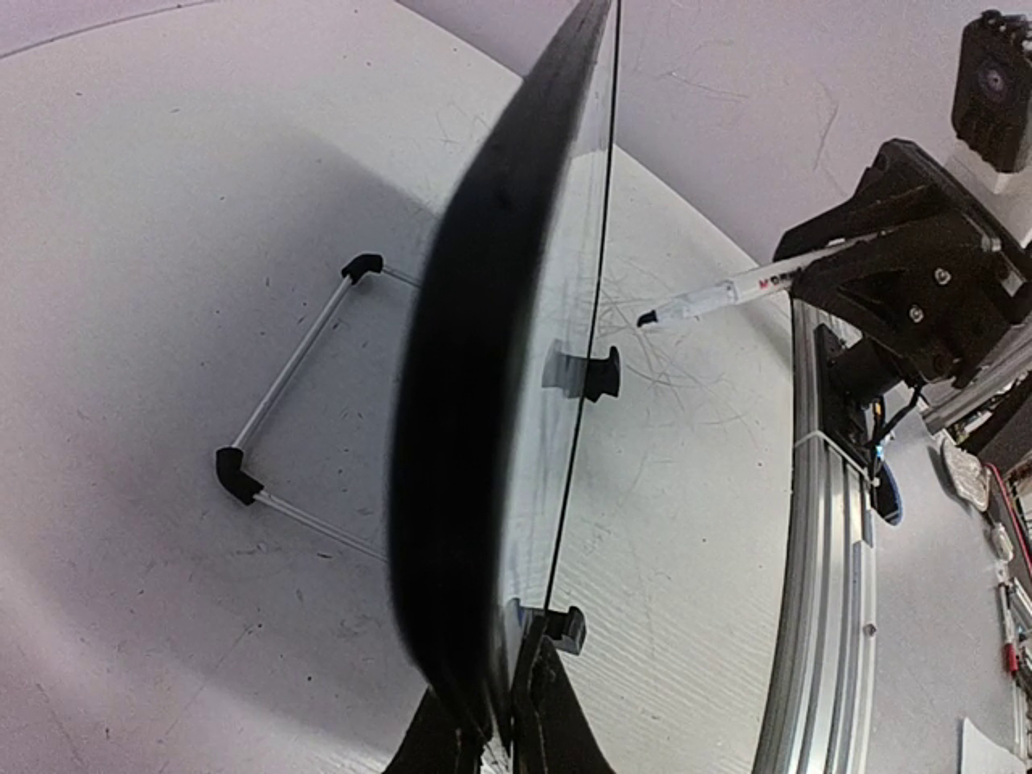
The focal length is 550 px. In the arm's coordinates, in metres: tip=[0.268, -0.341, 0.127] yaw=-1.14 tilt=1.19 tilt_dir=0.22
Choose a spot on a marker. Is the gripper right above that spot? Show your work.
Marker: at (765, 281)
Where the gripper would land: (356, 702)
Error right in the picture ≈ 0.086 m
Error up in the picture ≈ 0.119 m
Picture right, in the arm's axes = (cos(yaw), sin(yaw)) = (cos(-1.14), sin(-1.14)) = (0.418, -0.909)
Picture up, in the arm's axes = (-sin(yaw), cos(yaw)) = (0.909, 0.418)
Move = error right × picture right + error up × picture up = 0.086 × (0.418, -0.909) + 0.119 × (0.909, 0.418) = (0.144, -0.028) m
New position = tip + move = (0.268, -0.341) + (0.144, -0.028) = (0.412, -0.369) m
Length of the move = √(0.144² + (-0.028)²) = 0.147 m
Lined up (within 0.02 m)? 0.147 ≥ 0.02, so no
